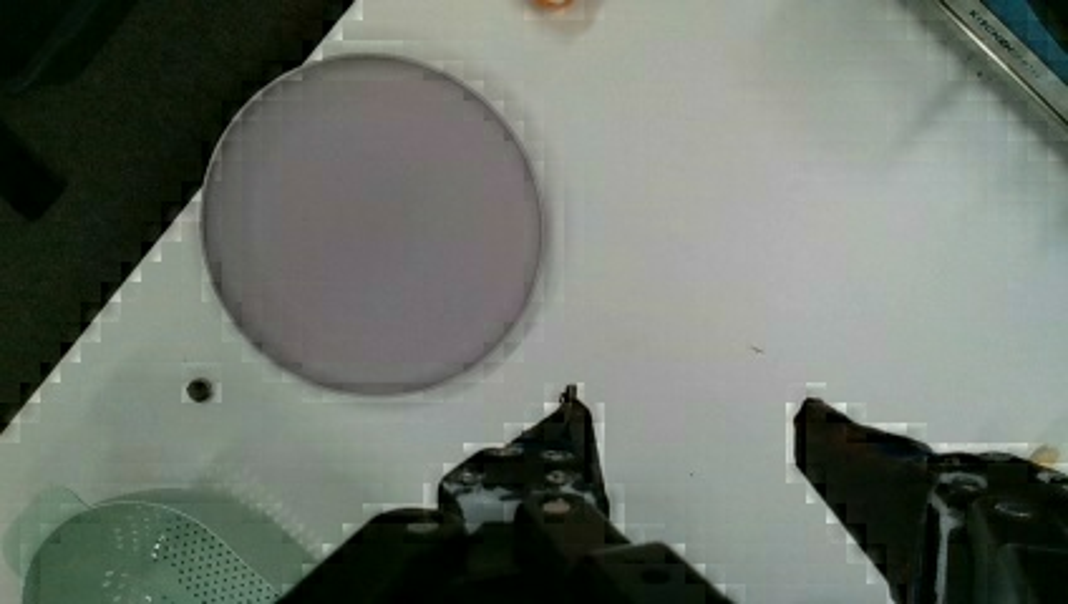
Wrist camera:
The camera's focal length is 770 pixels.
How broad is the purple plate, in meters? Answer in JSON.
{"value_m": 0.209}
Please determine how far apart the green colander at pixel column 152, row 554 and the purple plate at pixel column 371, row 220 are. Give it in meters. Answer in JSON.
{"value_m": 0.240}
